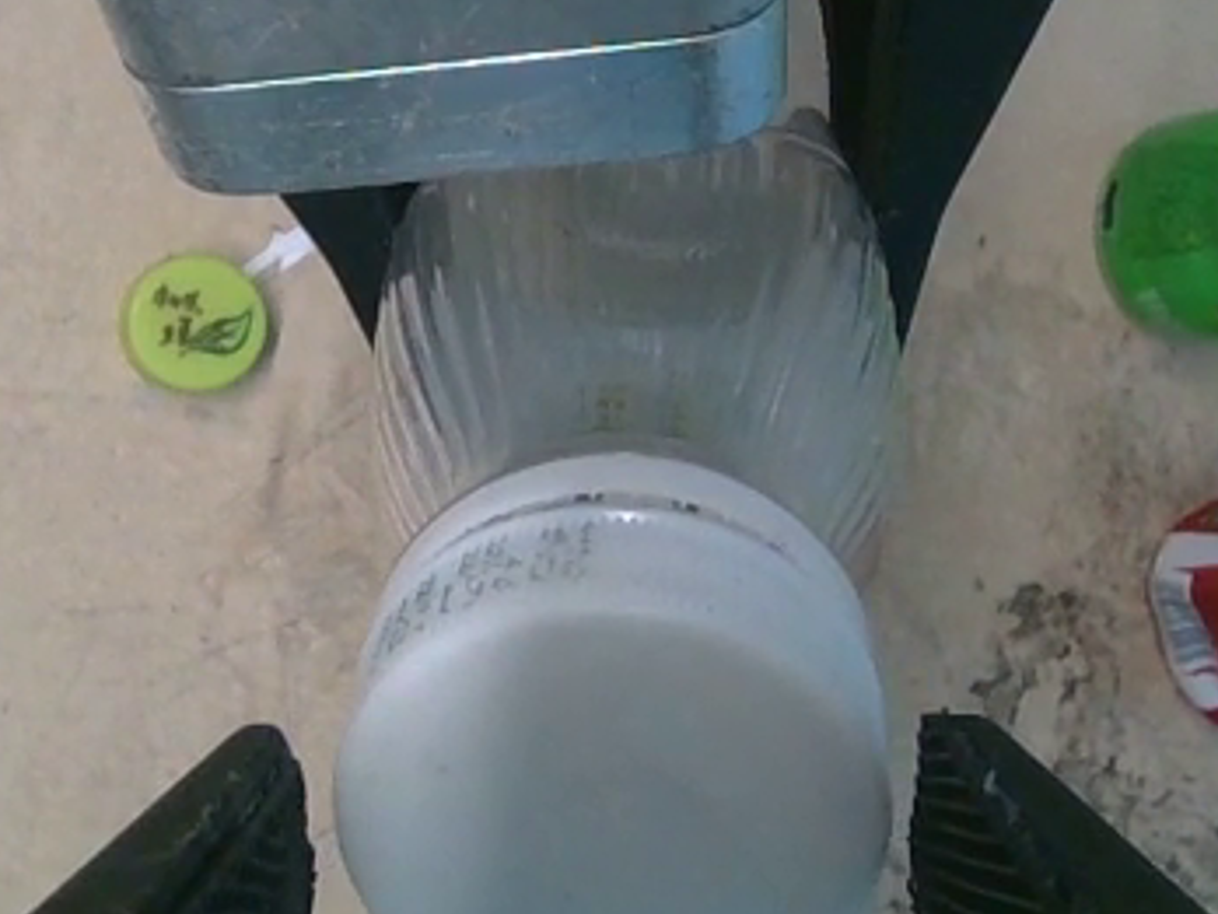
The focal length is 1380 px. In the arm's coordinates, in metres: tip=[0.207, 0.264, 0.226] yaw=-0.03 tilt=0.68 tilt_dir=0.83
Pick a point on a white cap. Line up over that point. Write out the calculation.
White cap: pixel (610, 789)
Spot straight below the gripper: (613, 792)
Offset right in the image: about -0.001 m
Offset up in the image: about 0.001 m
Image right, in the arm's axes = (cos(yaw), sin(yaw)) = (cos(-0.03), sin(-0.03)) = (1.000, -0.030)
Image up, in the arm's axes = (-sin(yaw), cos(yaw)) = (0.030, 1.000)
Move = offset right * image right + offset up * image up = -0.001 * (1.000, -0.030) + 0.001 * (0.030, 1.000) = (-0.001, 0.001) m
Goal = tip + move = (0.207, 0.264) + (-0.001, 0.001) = (0.206, 0.265) m
Distance to move = sqrt((-0.001)^2 + 0.001^2) = 0.001 m
Lined up before the move (within 0.02 m)? 0.001 < 0.02, so yes
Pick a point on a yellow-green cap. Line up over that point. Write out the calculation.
Yellow-green cap: pixel (197, 327)
Spot straight below the gripper: (613, 792)
Offset right in the image: about 0.011 m, ignoring height (the point only appears left of the landing spot because of the viewpoint)
Offset up in the image: about 0.037 m
Image right, in the arm's axes = (cos(yaw), sin(yaw)) = (cos(-0.03), sin(-0.03)) = (1.000, -0.030)
Image up, in the arm's axes = (-sin(yaw), cos(yaw)) = (0.030, 1.000)
Move = offset right * image right + offset up * image up = 0.011 * (1.000, -0.030) + 0.037 * (0.030, 1.000) = (0.012, 0.037) m
Goal = tip + move = (0.207, 0.264) + (0.012, 0.037) = (0.219, 0.301) m
Distance to move = sqrt(0.012^2 + 0.037^2) = 0.039 m
Lined up before the move (within 0.02 m)? 0.039 >= 0.02, so no
